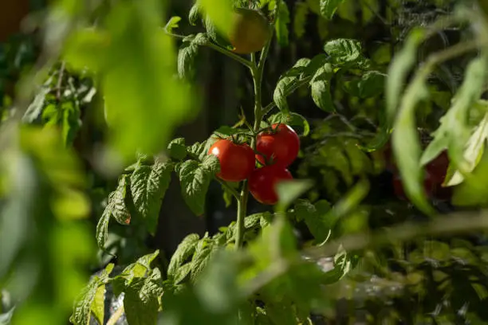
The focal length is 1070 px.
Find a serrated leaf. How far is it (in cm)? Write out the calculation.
Position in the image: (458, 118)
Edge pixels: (447, 180), (482, 57)
Span in the image = sqrt((482 - 447)^2 + (180 - 57)^2) = 128 px
Physical span ≈ 8.4 cm
Distance from the camera = focal length * physical span / span in the image = 1070 * 8.4 / 128 = 70.2 cm
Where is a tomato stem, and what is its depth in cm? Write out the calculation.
Position in the image: (256, 127)
Edge pixels: (238, 248), (272, 30)
Span in the image = sqrt((272 - 238)^2 + (248 - 30)^2) = 221 px
Physical span ≈ 24.8 cm
Distance from the camera = focal length * physical span / span in the image = 1070 * 24.8 / 221 = 120.1 cm
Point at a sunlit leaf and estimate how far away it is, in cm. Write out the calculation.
Position in the image: (401, 71)
Edge pixels: (388, 124), (416, 29)
Span in the image = sqrt((416 - 388)^2 + (124 - 29)^2) = 99 px
Physical span ≈ 6.4 cm
Distance from the camera = focal length * physical span / span in the image = 1070 * 6.4 / 99 = 69.2 cm
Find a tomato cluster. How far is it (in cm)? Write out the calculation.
Position in the image: (266, 155)
Edge pixels: (217, 174), (299, 150)
Span in the image = sqrt((299 - 217)^2 + (174 - 150)^2) = 85 px
Physical span ≈ 9.5 cm
Distance from the camera = focal length * physical span / span in the image = 1070 * 9.5 / 85 = 119.6 cm
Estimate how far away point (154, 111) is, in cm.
60.5
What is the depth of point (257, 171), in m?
1.208
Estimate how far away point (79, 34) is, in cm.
63.2
